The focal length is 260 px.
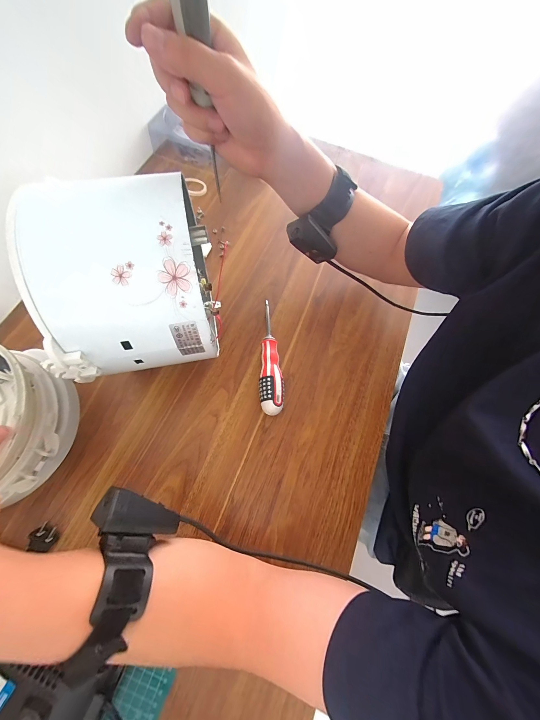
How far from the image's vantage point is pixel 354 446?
14.56 inches

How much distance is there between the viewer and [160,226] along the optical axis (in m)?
0.222

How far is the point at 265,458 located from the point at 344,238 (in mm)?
316

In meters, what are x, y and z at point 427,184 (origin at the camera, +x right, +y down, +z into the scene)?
(0.348, -0.387, 0.570)

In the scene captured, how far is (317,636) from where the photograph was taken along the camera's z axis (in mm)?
199

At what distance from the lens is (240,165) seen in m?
0.281

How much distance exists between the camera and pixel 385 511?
411 millimetres

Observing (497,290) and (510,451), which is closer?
(510,451)

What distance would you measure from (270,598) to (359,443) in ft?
0.709

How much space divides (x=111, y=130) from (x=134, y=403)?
1.643 ft

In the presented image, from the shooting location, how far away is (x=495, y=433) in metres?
0.201

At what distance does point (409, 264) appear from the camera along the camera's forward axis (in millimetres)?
327

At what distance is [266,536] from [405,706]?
0.188m

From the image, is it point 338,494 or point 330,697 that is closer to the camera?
point 330,697

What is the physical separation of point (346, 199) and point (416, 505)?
14.00 inches

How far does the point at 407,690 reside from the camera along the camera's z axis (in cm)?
16.5

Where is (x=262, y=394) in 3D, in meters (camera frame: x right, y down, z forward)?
(-0.011, 0.048, 0.358)

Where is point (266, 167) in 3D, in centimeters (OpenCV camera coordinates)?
(-0.4, -20.6, 27.5)

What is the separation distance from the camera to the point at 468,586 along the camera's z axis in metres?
0.179

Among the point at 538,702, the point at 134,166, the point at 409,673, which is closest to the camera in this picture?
the point at 538,702

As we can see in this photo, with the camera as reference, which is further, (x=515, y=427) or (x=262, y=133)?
(x=262, y=133)

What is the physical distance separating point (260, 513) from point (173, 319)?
0.881 ft

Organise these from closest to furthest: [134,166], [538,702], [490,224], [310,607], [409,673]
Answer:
[538,702] < [409,673] < [310,607] < [490,224] < [134,166]
